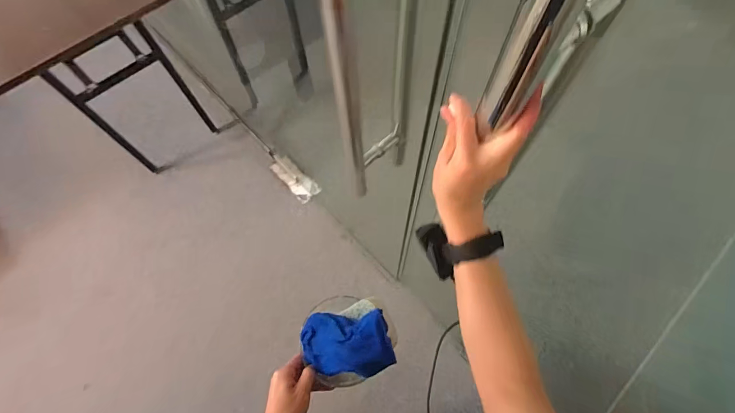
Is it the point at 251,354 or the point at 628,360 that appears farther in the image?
the point at 251,354

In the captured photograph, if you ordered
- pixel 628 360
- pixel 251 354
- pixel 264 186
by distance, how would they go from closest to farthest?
pixel 628 360, pixel 251 354, pixel 264 186

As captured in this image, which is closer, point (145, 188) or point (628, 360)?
point (628, 360)

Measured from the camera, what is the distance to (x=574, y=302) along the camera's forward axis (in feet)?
4.656

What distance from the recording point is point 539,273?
1.505 m

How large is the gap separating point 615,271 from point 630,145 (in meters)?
0.445

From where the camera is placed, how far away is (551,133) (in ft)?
4.364

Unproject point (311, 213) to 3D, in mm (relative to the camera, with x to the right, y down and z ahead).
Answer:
(-255, 32, 1656)

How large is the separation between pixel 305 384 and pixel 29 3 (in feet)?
6.885

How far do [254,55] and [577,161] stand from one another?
4.687 feet

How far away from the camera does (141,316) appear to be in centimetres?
185.9

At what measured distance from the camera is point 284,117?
171.7 cm

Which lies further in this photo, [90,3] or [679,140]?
[90,3]

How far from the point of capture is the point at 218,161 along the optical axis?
180.3 centimetres

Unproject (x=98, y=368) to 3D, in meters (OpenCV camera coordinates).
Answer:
(-1.355, 0.813, 1.823)

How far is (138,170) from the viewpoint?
1778mm

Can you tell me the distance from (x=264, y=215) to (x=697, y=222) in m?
1.610

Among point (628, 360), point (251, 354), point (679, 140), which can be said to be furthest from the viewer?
point (251, 354)

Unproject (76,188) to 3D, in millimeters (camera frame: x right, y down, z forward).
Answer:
(-1496, -92, 1865)

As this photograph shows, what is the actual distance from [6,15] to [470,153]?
213.1cm

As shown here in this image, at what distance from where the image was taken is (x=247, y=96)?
1763 mm

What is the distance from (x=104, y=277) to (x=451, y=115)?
2123 millimetres

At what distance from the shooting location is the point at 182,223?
1.810 meters
